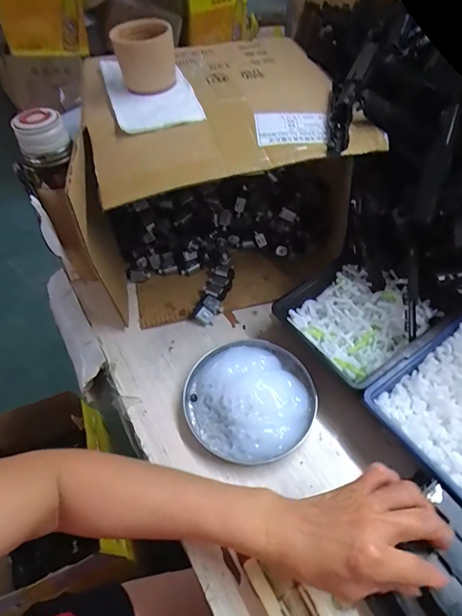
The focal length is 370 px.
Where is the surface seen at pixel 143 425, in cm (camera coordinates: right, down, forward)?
(-9.9, 13.2, 42.1)

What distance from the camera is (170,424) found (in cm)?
42.1

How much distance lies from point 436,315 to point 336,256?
0.136 m

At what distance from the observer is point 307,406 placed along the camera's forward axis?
16.40 inches

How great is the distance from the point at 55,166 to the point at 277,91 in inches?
10.50

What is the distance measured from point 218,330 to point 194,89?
0.285 meters

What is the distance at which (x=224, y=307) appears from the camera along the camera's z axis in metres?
0.514

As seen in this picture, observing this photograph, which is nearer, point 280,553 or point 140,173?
point 280,553

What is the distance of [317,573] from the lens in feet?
0.840

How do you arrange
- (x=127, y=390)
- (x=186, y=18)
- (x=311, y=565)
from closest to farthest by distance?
(x=311, y=565) < (x=127, y=390) < (x=186, y=18)

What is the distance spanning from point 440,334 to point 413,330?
2.7 centimetres

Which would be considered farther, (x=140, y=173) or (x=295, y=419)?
(x=295, y=419)

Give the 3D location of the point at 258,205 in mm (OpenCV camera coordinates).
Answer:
(42, -155, 562)

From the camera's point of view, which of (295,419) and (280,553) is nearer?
(280,553)

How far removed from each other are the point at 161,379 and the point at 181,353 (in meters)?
0.043

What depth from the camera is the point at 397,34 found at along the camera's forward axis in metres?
0.437

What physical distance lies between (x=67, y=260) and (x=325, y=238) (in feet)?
1.235

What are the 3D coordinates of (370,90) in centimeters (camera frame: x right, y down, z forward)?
(14.7, -22.8, 39.1)

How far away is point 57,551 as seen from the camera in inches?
29.19

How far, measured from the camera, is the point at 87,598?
1.493ft

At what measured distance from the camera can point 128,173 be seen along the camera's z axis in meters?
0.352

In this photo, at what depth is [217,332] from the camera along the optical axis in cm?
49.7

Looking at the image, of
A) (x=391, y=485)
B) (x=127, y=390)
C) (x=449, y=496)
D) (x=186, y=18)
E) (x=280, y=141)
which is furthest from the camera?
(x=186, y=18)
